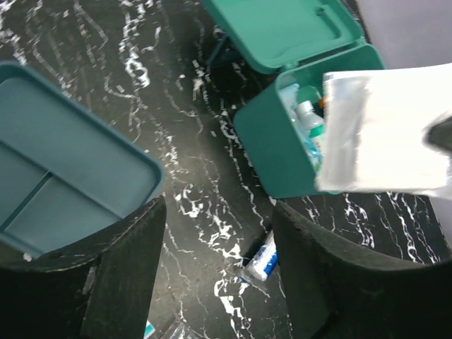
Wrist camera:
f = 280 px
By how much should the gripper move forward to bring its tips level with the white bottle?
26.2 cm
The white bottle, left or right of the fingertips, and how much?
right: 14.4 cm
